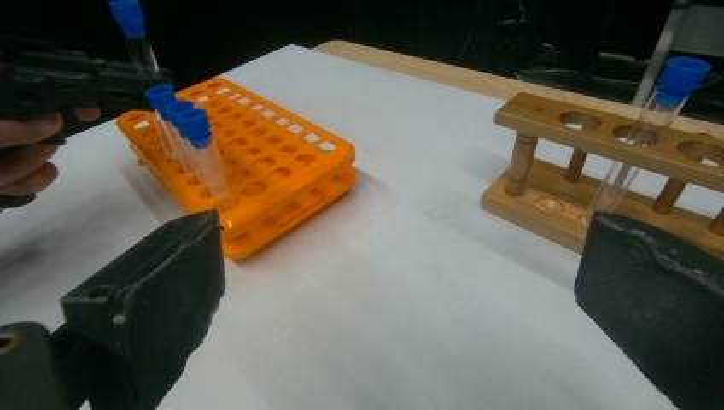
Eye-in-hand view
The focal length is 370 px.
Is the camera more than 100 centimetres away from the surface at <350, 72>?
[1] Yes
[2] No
2
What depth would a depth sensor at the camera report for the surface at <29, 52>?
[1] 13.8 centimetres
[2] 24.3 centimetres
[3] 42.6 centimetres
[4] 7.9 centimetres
2
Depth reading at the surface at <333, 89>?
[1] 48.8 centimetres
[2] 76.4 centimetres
1
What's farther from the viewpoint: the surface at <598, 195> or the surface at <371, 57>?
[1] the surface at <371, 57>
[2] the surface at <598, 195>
1
